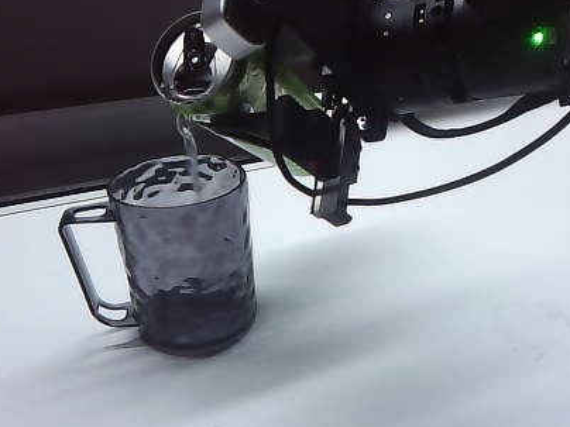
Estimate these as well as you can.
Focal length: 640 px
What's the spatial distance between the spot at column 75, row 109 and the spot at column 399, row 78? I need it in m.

Approximately 0.440m.

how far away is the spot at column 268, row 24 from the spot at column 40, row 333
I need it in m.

Approximately 0.256m.

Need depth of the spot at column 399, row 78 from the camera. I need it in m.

Approximately 0.306m.

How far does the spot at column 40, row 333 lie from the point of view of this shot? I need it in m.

Approximately 0.417m.

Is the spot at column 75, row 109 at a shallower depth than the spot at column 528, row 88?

No.

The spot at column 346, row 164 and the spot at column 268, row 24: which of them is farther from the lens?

The spot at column 346, row 164.

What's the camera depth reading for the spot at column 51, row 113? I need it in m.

Approximately 0.653m.

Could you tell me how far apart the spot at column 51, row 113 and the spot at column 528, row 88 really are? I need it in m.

Approximately 0.501m.

